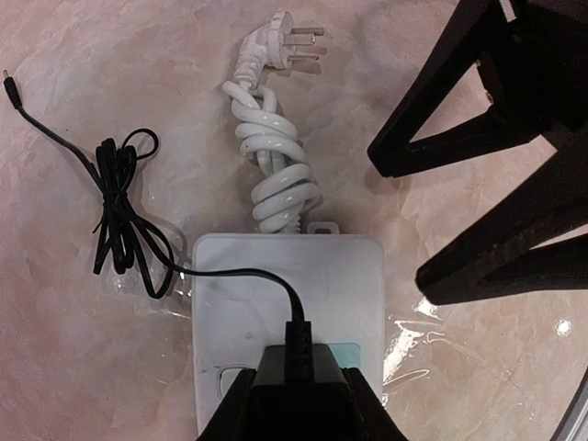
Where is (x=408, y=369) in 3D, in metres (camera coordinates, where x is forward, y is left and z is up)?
(0.152, -0.060, -0.078)

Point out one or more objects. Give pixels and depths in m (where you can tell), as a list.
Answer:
- thick white coiled cord [277, 156]
- long white rectangular power strip [277, 294]: 0.122 m
- black plastic plug [303, 372]: 0.076 m

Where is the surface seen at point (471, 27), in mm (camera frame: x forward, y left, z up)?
(85, -60, 65)

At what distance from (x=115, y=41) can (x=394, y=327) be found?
9.50 inches

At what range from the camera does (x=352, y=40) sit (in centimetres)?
18.3

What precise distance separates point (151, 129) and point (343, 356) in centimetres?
14.8

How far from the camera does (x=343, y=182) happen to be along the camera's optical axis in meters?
0.165

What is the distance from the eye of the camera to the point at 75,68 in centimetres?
16.2

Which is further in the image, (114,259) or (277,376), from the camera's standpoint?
(114,259)

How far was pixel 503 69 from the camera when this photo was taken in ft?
0.303

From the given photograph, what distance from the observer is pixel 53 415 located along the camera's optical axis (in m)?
0.126

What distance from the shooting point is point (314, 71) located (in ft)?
0.576

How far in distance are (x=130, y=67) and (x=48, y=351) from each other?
0.173 m

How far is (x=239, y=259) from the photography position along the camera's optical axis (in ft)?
0.405

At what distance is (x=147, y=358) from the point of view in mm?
140

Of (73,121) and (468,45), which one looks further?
(73,121)

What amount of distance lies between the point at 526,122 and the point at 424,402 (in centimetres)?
14.8

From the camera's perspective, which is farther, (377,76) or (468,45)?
(377,76)
